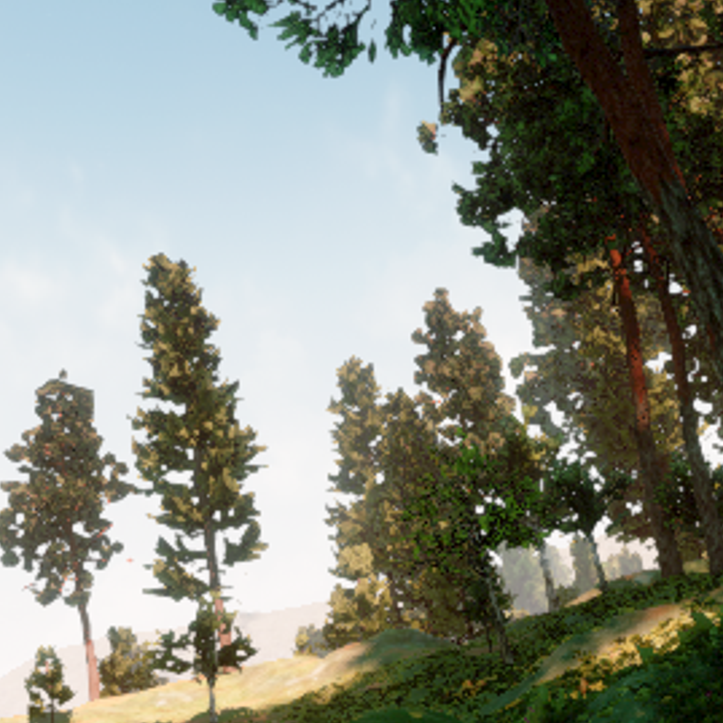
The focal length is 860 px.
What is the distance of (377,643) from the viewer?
4071 cm

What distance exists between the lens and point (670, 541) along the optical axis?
34710mm

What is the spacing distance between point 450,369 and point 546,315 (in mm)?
17326

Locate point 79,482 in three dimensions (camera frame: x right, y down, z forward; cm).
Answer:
(-1720, 788, 5613)

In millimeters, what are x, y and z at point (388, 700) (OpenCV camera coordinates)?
(1075, 11738, 28943)

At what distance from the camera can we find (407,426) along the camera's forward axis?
68.0 metres

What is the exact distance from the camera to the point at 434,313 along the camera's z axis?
67.0m

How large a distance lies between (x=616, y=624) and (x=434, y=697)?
7703mm

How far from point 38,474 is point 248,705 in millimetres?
26149

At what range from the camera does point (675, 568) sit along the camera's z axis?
34.3 metres

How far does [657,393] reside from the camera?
63394mm

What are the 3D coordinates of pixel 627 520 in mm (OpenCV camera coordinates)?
(19444, 11622, 59490)

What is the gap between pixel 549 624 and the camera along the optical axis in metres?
31.5

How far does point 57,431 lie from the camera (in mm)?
62144

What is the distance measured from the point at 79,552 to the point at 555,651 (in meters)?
39.3

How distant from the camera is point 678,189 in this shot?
9.88 meters
